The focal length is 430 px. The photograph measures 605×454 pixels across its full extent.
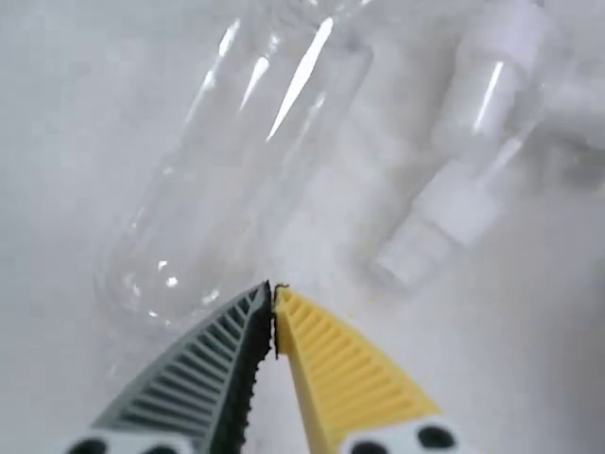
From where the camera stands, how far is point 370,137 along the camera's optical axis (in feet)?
0.475

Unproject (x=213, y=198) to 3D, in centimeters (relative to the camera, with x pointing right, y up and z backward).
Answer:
(-3.1, 1.0, -14.5)

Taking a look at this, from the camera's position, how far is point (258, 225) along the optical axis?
14.7 cm

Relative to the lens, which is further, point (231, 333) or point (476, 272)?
point (476, 272)

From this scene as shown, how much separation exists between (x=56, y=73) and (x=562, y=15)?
16.7cm

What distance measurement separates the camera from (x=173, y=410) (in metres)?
0.083

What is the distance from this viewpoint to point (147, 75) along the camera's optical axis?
0.142 m

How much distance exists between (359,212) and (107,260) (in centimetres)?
8.8

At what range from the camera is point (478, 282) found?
0.149 metres

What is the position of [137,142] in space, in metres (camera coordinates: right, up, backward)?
(-0.056, 0.029, -0.144)

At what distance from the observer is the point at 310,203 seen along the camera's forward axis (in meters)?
0.147

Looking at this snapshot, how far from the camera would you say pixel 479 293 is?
0.149 meters

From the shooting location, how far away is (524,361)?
5.99 inches

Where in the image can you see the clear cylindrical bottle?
(247, 161)

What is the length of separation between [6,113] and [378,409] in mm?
144

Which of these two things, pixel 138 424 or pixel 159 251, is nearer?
pixel 138 424

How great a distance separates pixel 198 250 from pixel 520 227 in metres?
0.110
